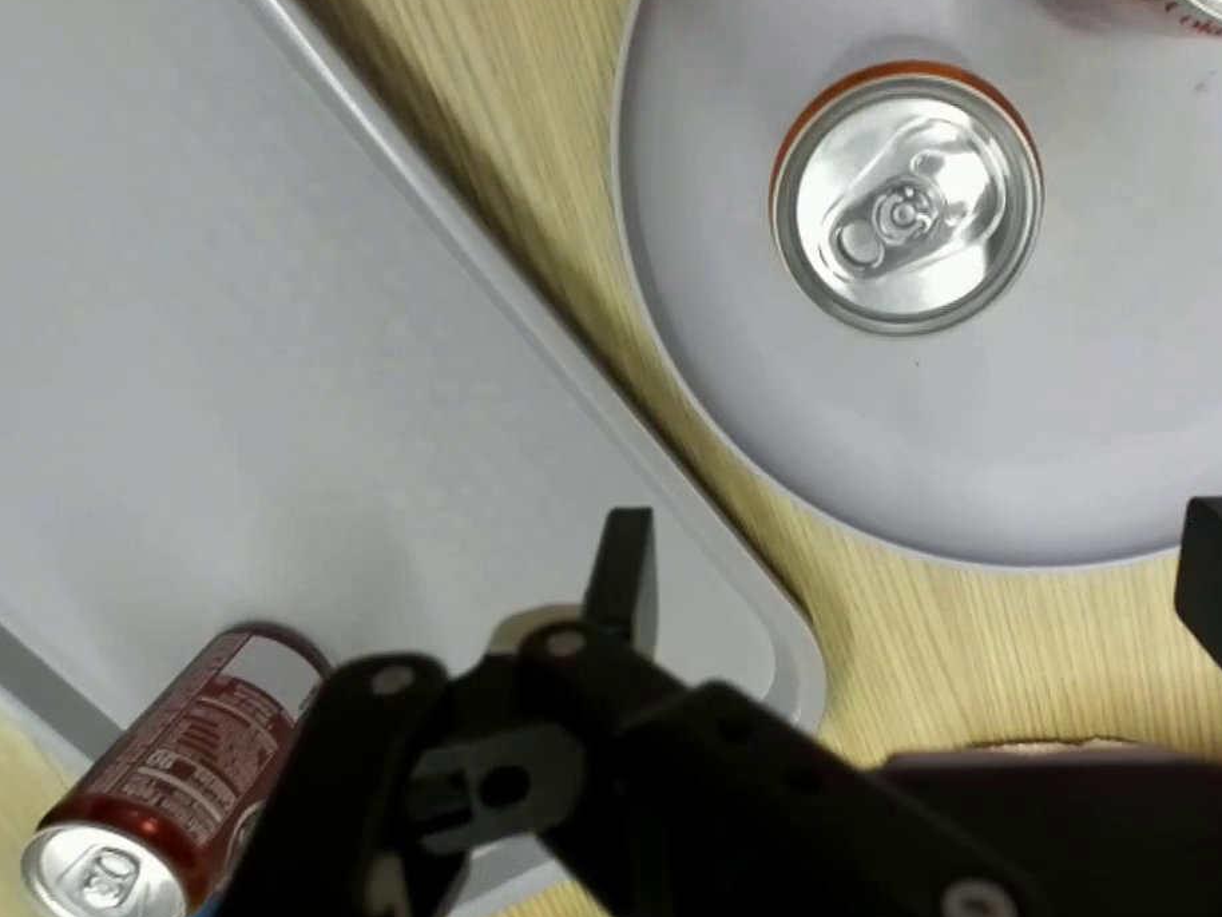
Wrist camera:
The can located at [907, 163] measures 5.5 cm across.
